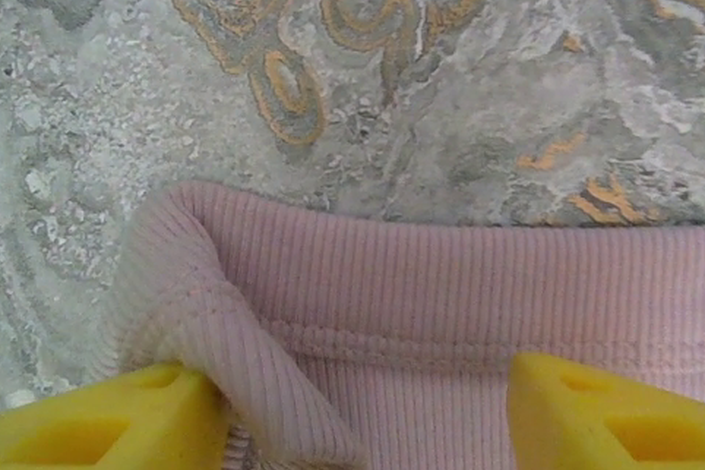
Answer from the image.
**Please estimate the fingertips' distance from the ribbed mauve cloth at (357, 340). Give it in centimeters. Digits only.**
0.8

